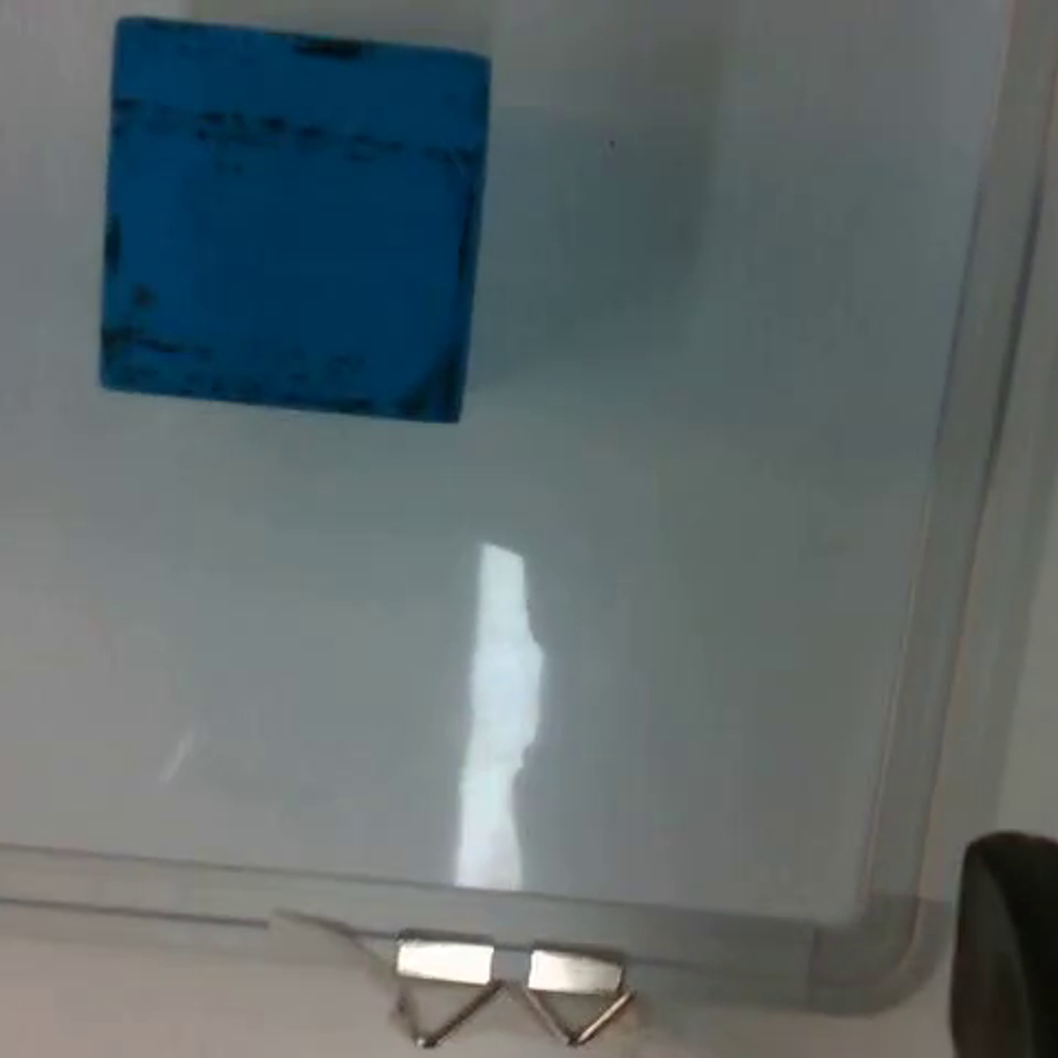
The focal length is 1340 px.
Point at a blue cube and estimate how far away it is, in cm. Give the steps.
Pixel: (292, 214)
Endpoints: (106, 203), (479, 237)
Apparent size = √((479 − 106)² + (237 − 203)²) = 375 px
Physical size ≈ 5.0 cm
Depth = focal length × physical size / apparent size = 1340 × 5.0 / 375 = 17.9 cm
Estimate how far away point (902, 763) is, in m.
0.252
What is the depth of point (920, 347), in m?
0.238
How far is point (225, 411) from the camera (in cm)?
23.8
